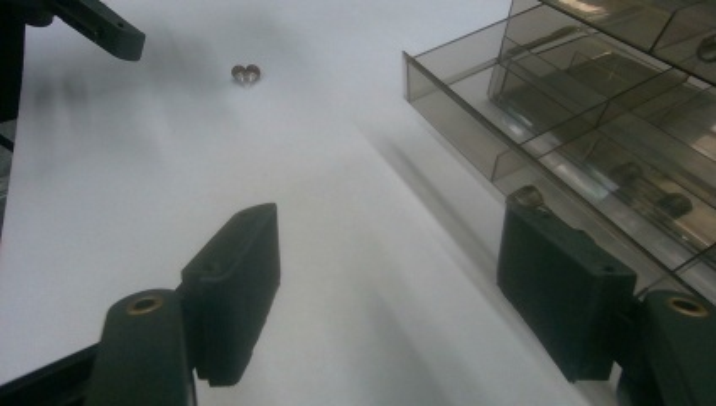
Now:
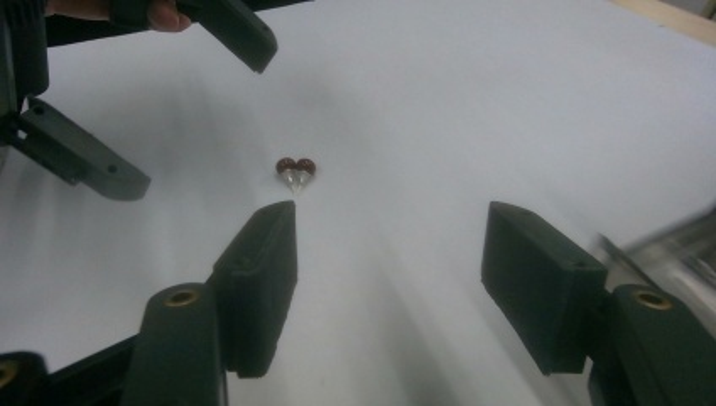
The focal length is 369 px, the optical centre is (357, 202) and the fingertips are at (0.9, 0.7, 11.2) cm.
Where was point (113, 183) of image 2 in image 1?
[122, 39]
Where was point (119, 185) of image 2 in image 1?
[126, 41]
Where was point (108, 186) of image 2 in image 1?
[118, 43]
